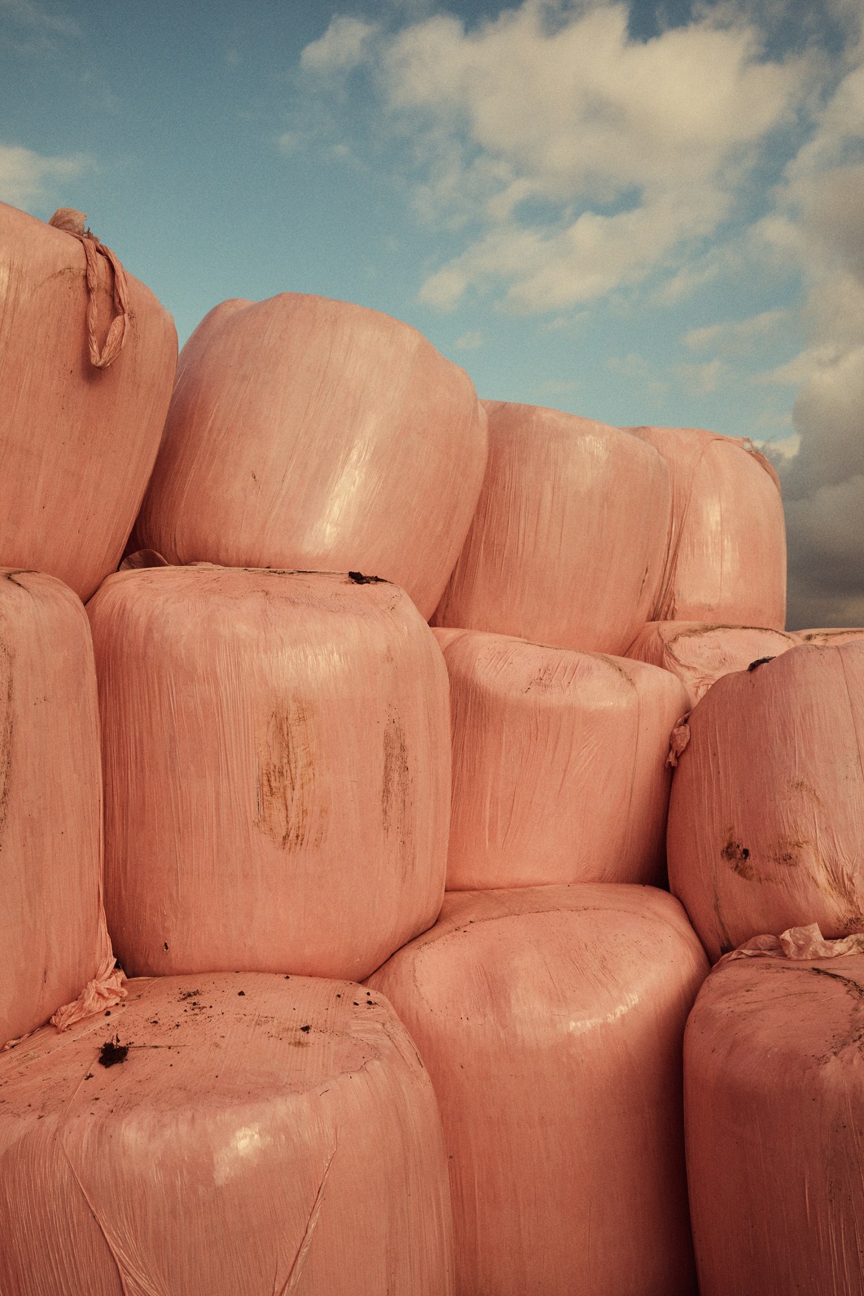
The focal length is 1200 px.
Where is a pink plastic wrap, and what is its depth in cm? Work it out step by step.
Pixel: (267, 771)
Opposite edges: (244, 573), (294, 970)
Apparent span = sqrt((294 - 244)^2 + (970 - 573)^2) = 400 px
Physical span: about 125.0 cm
Distance from the camera = focal length * physical span / apparent span = 1200 * 125.0 / 400 = 375.0 cm
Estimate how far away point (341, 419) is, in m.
4.37
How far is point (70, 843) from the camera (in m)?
3.52
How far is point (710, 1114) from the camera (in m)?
3.55
